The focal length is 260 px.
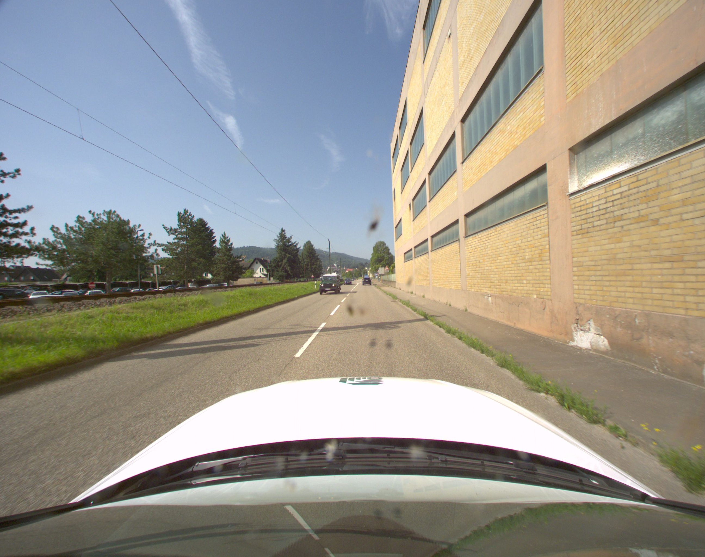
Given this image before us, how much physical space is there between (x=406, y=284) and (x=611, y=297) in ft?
69.1

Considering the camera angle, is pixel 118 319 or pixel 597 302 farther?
pixel 118 319

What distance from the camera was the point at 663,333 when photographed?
3564mm

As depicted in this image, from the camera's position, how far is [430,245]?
52.0ft

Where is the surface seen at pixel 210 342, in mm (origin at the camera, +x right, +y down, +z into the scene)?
(-3674, 1601, 6589)

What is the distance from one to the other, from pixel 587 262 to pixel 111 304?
44.4 feet

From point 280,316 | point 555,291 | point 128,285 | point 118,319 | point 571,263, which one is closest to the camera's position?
point 571,263

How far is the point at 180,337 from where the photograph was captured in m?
7.24

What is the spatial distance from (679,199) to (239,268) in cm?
5228

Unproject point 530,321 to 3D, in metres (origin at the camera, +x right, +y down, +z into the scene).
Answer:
(4.22, 1.08, 6.42)

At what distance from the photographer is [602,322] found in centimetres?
449

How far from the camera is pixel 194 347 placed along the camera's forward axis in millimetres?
6083

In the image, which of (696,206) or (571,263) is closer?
(696,206)

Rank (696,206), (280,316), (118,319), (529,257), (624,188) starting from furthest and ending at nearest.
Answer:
(280,316) > (118,319) > (529,257) > (624,188) > (696,206)

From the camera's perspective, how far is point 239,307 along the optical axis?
12001 millimetres

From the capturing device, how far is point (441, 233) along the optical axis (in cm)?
1396

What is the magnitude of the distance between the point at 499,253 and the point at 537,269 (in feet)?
5.79

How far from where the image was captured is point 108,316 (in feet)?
23.4

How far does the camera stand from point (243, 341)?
21.5ft

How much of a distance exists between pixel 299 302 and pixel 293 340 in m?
11.4

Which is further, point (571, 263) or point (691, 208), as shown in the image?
point (571, 263)

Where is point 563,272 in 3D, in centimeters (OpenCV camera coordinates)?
(415, -9, 532)

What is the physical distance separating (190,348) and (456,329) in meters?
6.34
